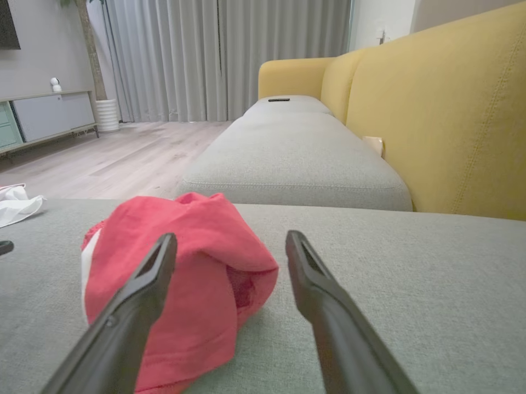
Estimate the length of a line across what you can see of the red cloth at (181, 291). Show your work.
Real size ~ 12.5 cm
Edge pixels: (122, 204), (228, 360)
Size in pixels = sqrt((228 - 122)**2 + (360 - 204)**2) = 189 px
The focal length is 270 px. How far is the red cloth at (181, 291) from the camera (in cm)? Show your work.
Distance from the camera = focal length * real size / size in pixels = 270 * 12.5 / 189 = 17.9 cm
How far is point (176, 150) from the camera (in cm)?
238.3
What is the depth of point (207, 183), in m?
0.647
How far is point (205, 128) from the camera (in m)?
3.302
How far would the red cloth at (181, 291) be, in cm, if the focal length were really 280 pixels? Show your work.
Distance from the camera = focal length * real size / size in pixels = 280 * 12.5 / 189 = 18.5 cm
